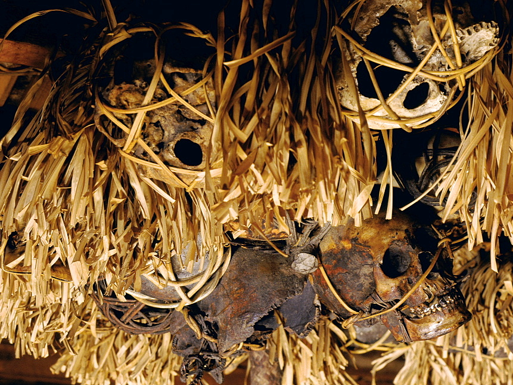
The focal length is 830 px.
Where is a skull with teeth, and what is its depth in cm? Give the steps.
Pixel: (390, 277)
Opposite edges: (321, 241), (468, 320)
Apparent span = sqrt((468 - 321)^2 + (320 - 241)^2) = 167 px
Actual span: about 20.8 cm
Depth = focal length * actual span / apparent span = 830 * 20.8 / 167 = 103.4 cm
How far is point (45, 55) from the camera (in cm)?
99.0
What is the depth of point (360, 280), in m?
1.045
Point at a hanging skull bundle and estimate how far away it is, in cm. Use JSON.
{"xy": [412, 48], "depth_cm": 88.1}
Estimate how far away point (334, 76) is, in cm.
88.0
